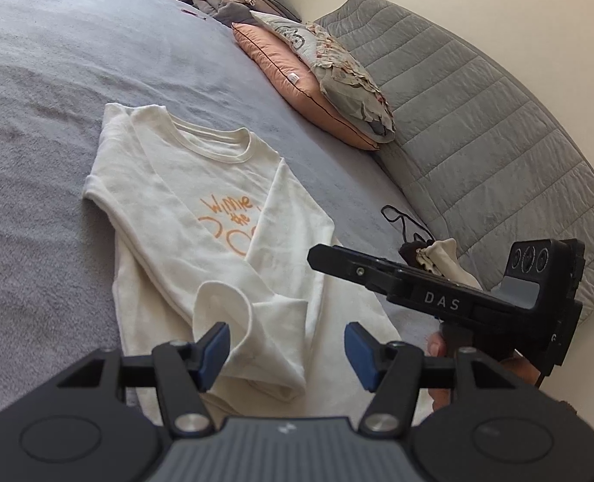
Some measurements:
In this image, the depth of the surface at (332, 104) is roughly 826 millimetres.
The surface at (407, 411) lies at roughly 63 millimetres from the camera.
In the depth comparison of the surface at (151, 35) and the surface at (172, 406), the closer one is the surface at (172, 406).
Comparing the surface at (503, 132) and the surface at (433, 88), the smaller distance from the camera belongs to the surface at (503, 132).
